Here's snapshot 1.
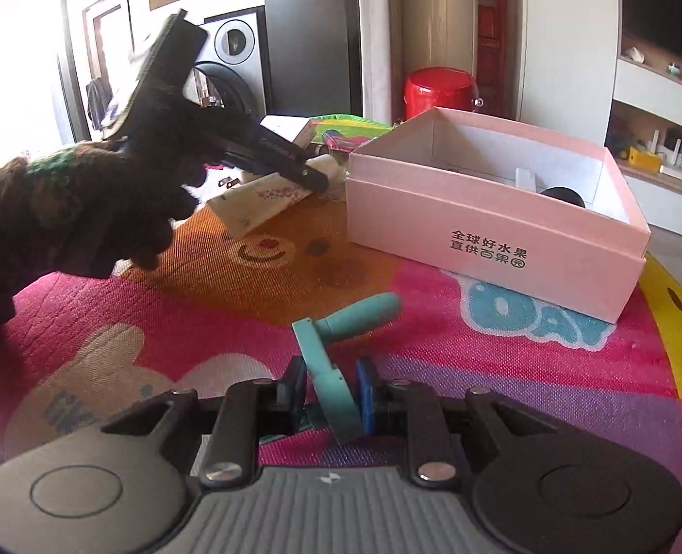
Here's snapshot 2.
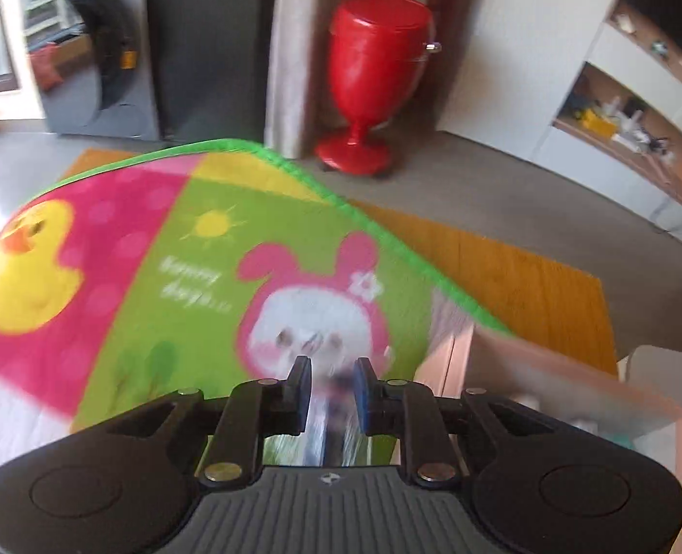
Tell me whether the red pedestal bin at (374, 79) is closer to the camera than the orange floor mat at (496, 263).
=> No.
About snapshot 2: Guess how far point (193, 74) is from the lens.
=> 0.9 m.
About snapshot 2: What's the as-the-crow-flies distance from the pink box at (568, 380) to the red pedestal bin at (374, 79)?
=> 0.9 m.
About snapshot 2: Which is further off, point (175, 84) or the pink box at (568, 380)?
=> Point (175, 84).
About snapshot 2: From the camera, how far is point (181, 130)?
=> 1.1 m.
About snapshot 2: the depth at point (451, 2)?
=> 1.1 m.
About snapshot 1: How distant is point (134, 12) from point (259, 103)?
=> 0.9 m.
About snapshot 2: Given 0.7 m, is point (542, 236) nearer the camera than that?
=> No.
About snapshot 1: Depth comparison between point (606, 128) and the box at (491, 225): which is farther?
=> Point (606, 128).
